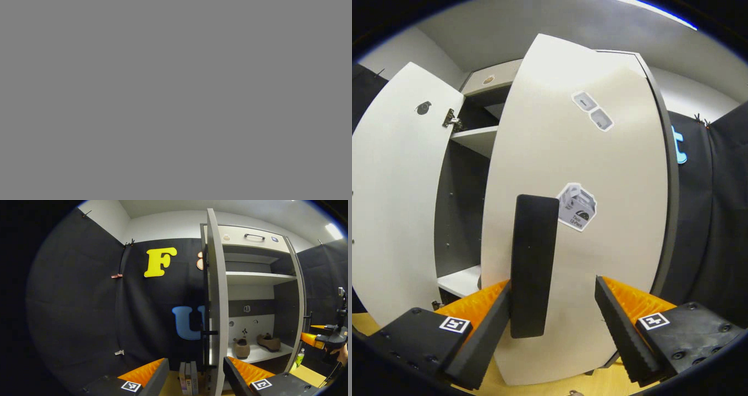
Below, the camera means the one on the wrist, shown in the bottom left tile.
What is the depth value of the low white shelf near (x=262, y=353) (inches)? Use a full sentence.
Along the camera's viewing axis, the low white shelf near (x=262, y=353) is 15.5 inches out.

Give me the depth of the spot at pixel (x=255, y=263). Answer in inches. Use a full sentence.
The distance between the camera and the spot at pixel (x=255, y=263) comes out to 25.3 inches.

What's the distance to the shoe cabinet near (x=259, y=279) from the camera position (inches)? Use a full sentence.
The shoe cabinet near (x=259, y=279) appears at a camera distance of 18.0 inches.

